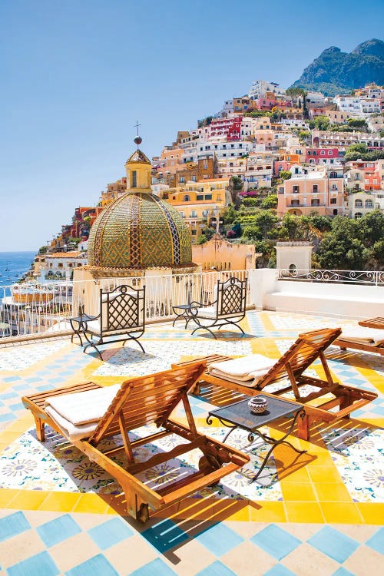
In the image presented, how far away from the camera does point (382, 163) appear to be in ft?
246

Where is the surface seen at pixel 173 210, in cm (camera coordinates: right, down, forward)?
(-74, -318, 1819)

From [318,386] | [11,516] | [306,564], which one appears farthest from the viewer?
[318,386]

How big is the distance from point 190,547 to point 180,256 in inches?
611

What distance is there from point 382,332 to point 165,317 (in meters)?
4.20

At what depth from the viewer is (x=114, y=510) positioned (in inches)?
97.9

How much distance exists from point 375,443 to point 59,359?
398 cm

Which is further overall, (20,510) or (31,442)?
(31,442)

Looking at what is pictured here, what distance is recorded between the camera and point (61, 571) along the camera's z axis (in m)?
2.02

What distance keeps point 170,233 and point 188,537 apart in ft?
50.4

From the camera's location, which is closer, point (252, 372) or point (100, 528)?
point (100, 528)

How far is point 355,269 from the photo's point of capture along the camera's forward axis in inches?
2101

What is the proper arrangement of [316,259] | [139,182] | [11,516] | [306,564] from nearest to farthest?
[306,564]
[11,516]
[139,182]
[316,259]

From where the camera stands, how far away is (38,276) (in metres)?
65.4

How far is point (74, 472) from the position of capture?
2.91 metres

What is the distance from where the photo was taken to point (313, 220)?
197 ft

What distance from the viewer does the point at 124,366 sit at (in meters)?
5.46

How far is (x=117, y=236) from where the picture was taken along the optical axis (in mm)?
16875

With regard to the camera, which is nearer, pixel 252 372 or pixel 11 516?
pixel 11 516

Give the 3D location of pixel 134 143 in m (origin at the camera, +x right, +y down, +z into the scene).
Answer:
(-2.43, -6.07, 18.69)

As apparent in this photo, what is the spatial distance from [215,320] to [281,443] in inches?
163

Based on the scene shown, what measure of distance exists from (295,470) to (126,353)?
144 inches

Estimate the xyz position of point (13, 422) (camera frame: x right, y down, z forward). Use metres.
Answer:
(-1.51, 1.13, 3.76)
